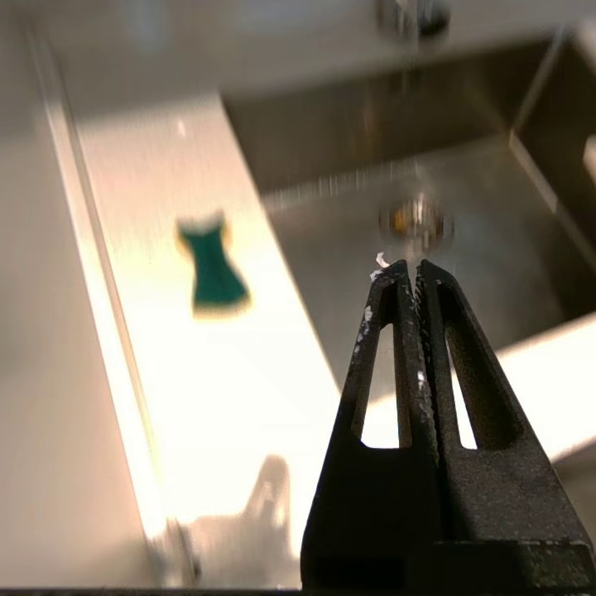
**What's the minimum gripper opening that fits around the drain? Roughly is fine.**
4 inches.

